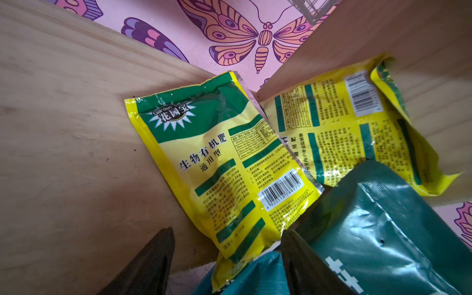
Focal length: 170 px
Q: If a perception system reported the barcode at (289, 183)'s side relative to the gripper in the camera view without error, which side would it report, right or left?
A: Right
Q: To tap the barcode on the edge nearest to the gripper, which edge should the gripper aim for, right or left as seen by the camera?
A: Left
